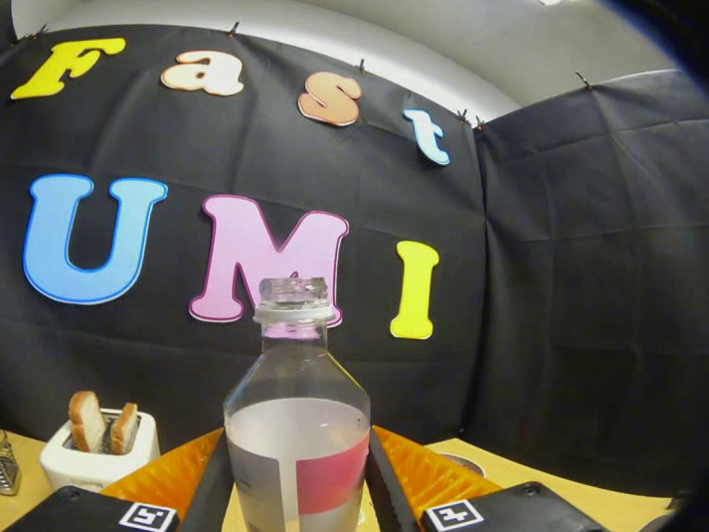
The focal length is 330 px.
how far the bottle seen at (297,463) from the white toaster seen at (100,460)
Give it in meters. ~0.275 meters
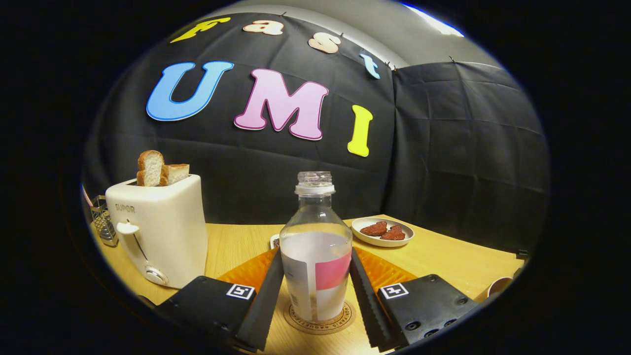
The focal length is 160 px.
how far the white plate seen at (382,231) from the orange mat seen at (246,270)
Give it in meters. ~0.436 meters
